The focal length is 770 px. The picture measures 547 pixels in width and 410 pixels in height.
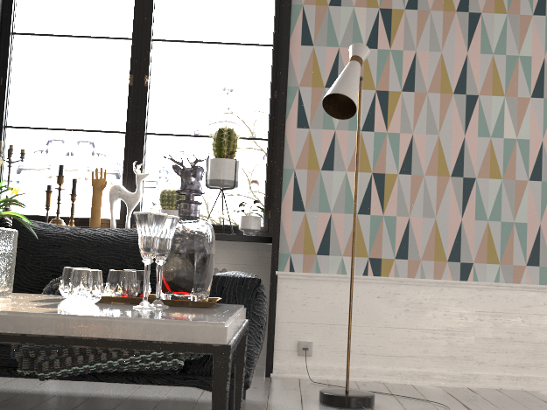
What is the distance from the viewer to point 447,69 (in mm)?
4534

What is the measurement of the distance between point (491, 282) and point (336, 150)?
116 cm

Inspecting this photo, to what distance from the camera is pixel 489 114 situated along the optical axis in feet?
14.8

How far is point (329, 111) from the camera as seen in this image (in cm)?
355

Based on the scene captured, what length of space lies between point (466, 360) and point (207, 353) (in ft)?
10.5

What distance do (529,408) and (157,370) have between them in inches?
77.3

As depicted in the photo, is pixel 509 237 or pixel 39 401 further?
pixel 509 237

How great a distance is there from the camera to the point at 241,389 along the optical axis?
2.18 metres

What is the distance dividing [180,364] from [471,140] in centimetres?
249

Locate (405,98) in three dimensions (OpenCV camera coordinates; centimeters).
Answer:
(77, -62, 453)

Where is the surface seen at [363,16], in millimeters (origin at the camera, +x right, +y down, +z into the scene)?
(532, -1115, 4566)

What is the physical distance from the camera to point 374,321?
14.5ft

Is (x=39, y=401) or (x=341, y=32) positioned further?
(x=341, y=32)

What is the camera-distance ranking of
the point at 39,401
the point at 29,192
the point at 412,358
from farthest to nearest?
the point at 29,192 → the point at 412,358 → the point at 39,401

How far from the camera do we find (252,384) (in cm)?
407

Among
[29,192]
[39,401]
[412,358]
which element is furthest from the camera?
[29,192]

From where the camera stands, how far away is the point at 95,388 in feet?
12.1

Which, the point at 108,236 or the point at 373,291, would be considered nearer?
the point at 108,236

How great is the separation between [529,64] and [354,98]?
161 cm

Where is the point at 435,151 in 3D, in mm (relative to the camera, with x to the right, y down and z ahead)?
(941, -310, 4497)

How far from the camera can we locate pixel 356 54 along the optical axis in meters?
3.65

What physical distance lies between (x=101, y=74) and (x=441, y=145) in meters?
33.4

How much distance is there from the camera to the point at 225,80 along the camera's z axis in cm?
3600
